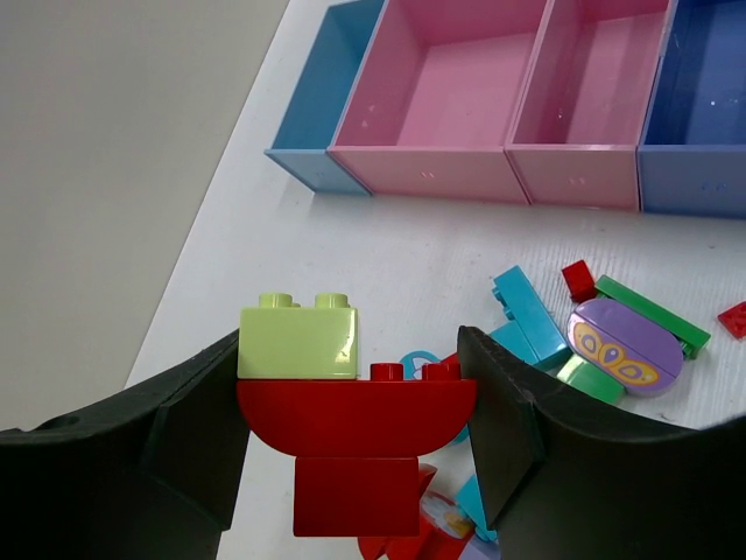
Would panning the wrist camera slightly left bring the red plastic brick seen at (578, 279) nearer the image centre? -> No
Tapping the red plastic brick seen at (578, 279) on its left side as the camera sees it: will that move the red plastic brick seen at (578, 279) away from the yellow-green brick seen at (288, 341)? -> Yes
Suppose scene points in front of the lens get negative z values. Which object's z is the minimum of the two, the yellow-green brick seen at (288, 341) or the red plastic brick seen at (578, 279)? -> The red plastic brick
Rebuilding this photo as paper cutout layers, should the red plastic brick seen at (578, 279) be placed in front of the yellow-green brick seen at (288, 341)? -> No
